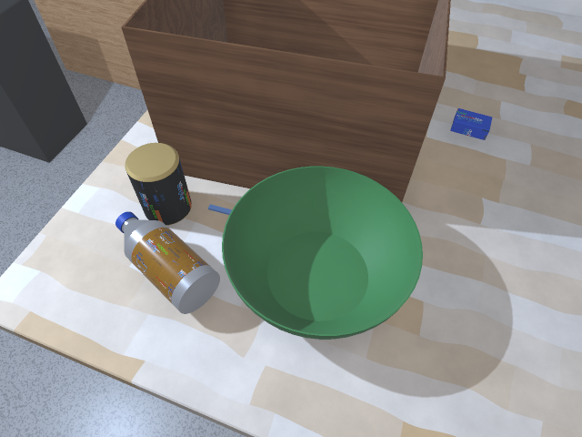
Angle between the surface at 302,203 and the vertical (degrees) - 36°
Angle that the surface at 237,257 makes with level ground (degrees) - 60°
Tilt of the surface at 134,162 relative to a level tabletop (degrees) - 0°
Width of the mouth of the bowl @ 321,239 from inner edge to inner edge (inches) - 10 inches
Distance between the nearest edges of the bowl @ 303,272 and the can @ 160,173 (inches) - 4 inches
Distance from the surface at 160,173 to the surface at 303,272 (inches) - 9 inches
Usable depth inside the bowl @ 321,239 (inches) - 3 inches
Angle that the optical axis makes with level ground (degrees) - 54°
